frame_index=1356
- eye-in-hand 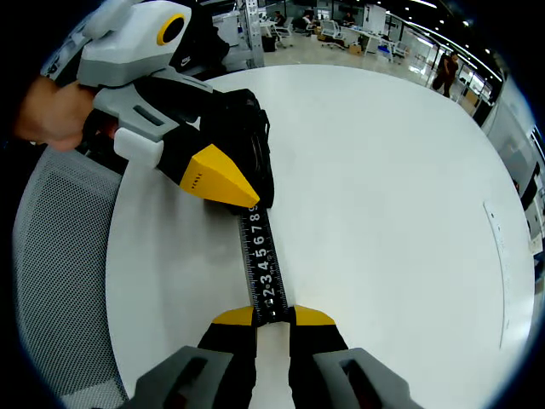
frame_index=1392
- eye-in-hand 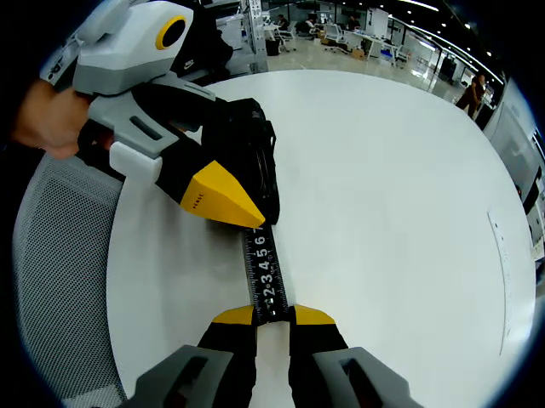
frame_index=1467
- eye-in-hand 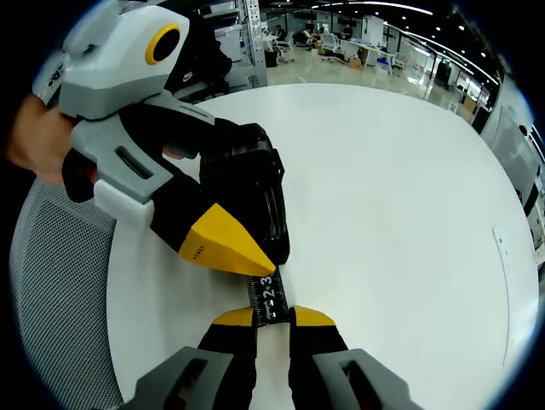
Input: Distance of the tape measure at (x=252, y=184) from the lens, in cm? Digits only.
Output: 10.4
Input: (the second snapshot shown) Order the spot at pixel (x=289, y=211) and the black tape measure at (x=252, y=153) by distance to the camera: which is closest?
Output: black tape measure at (x=252, y=153)
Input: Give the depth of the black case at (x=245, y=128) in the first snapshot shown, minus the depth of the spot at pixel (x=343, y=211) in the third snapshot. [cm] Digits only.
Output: -4.1
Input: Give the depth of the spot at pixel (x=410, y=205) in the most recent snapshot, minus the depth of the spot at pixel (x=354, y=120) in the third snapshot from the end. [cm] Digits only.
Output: -4.7
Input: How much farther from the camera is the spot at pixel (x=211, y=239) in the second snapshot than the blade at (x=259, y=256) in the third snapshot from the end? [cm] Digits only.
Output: 3.6
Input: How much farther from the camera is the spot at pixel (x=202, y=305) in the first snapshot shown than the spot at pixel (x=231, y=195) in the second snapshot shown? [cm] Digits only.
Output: 3.1
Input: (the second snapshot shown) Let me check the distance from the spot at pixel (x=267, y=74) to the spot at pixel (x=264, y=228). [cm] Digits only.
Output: 40.6
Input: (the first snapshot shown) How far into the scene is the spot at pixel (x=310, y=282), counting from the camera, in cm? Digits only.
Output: 13.2
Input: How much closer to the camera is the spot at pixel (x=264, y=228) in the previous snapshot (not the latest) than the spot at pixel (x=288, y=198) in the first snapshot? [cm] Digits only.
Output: 3.4
